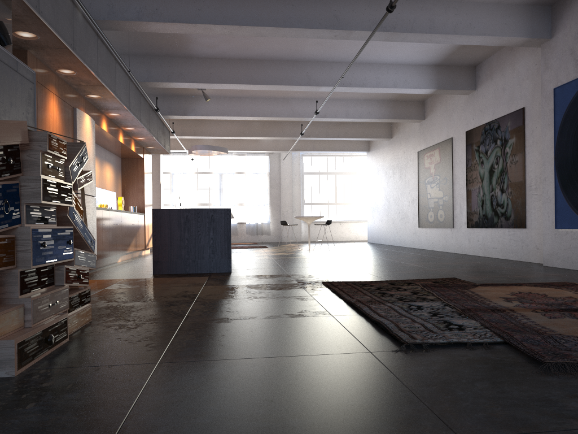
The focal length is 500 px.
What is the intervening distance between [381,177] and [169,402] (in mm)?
16042

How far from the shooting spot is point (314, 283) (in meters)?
5.91

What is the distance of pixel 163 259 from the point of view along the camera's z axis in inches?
289

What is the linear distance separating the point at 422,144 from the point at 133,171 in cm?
761

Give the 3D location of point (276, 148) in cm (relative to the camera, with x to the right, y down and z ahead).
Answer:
(-124, -295, 1855)

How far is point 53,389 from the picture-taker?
2130 mm

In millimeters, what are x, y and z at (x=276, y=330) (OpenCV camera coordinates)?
(-221, 671, 3260)

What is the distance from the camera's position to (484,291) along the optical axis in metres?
4.71

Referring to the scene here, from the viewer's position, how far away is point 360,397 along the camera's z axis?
198 cm

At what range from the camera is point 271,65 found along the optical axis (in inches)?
389

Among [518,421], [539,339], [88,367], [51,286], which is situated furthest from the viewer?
[51,286]

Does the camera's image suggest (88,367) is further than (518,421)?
Yes

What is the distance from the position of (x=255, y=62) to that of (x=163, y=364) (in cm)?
833

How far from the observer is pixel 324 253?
12.2 meters

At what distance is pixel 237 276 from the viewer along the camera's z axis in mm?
6916

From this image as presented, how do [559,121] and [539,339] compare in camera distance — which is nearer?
[539,339]

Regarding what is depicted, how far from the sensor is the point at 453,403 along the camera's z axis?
6.22 feet

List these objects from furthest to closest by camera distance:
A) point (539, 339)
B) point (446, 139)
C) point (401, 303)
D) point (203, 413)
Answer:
point (446, 139) > point (401, 303) > point (539, 339) > point (203, 413)

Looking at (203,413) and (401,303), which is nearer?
(203,413)

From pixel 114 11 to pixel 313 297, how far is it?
485 cm

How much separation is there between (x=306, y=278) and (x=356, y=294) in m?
1.78

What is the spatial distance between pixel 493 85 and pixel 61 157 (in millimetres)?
8744

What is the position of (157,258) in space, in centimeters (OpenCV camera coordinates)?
(-224, 45, 733)
